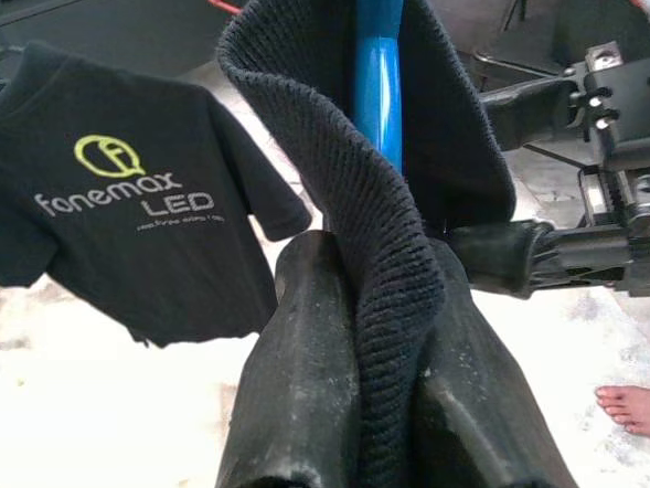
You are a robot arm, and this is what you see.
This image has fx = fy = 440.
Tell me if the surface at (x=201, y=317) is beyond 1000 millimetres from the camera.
Nope.

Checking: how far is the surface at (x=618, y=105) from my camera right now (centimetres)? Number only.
14

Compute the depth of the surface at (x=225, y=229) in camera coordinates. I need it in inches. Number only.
23

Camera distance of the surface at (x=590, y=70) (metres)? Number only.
0.15

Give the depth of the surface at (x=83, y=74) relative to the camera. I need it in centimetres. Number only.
41

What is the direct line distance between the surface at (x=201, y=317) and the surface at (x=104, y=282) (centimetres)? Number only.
16

